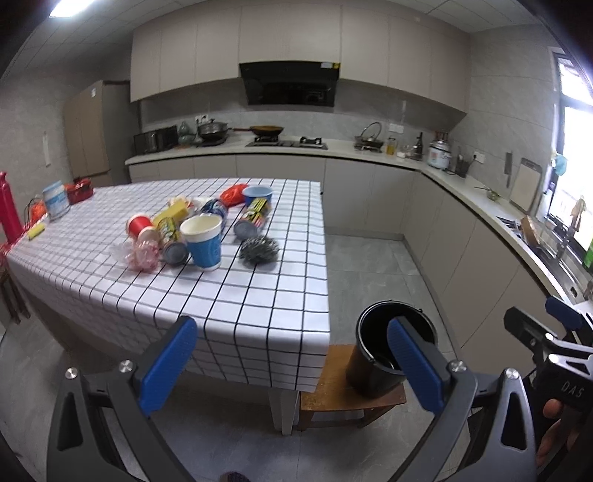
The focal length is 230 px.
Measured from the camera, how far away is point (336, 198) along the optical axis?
1.96m

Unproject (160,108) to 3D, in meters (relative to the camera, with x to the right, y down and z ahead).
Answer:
(-1.532, -1.716, 1.970)

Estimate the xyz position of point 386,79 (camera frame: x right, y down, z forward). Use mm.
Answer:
(844, -1510, 1410)

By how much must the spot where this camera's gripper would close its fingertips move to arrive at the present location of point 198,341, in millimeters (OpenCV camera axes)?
(-138, 99, 179)

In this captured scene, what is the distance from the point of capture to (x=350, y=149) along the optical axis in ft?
6.18

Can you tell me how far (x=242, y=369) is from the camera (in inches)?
13.68

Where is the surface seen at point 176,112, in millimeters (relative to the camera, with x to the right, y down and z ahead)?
(-1304, -1627, 2010)

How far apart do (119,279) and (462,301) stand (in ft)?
5.23

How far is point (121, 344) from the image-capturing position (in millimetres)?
390

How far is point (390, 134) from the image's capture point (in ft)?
6.58

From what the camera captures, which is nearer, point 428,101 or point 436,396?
point 436,396

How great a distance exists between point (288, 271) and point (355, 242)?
181.3 cm

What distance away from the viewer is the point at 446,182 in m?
1.30

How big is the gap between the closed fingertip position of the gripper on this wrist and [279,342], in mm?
178

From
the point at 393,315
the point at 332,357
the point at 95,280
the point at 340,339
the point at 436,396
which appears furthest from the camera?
the point at 340,339

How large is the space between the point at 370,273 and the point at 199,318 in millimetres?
1634

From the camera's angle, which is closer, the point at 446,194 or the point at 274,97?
the point at 446,194

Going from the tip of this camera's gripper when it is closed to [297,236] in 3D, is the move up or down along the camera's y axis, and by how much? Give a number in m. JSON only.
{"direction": "up", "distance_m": 0.072}

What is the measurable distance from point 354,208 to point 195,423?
200.0cm

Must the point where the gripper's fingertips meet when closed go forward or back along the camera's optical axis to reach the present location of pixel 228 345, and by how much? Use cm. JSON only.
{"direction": "forward", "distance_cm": 17.3}

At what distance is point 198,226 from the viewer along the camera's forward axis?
382 mm

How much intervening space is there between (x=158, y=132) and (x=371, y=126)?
2211 mm

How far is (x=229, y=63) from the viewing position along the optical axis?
4.732 ft

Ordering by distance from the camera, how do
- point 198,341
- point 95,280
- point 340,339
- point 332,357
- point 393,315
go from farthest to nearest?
point 340,339, point 332,357, point 393,315, point 95,280, point 198,341

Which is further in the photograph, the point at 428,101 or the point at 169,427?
the point at 428,101

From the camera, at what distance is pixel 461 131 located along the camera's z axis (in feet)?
5.15

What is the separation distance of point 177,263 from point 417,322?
636 millimetres
